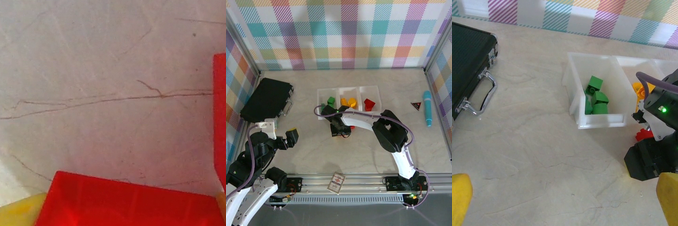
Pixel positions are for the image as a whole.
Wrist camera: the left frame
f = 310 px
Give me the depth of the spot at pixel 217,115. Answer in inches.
3.0 in
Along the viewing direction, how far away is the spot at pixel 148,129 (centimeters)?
8.6 cm
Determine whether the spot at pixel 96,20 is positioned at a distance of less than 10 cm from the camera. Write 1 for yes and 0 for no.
1
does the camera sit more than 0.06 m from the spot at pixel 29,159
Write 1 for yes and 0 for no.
1
